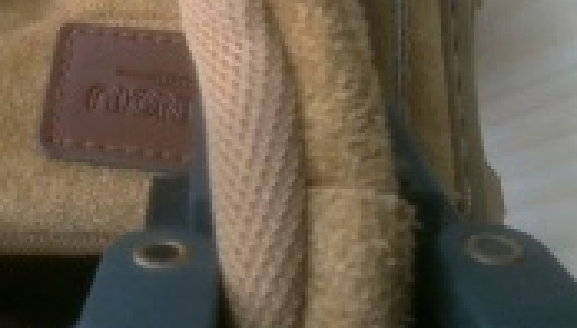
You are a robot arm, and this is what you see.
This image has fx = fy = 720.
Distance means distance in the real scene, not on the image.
How far do you reckon pixel x=313, y=253 is from pixel x=14, y=190? Answer: That's roughly 4.9 cm.
Let me check the distance from pixel x=439, y=296 to pixel x=233, y=323. Answer: 2.0 cm or so.
Which sits closer to the camera, pixel x=379, y=240 or pixel x=14, y=190, in this frame? Answer: It looks like pixel x=379, y=240 is nearer.
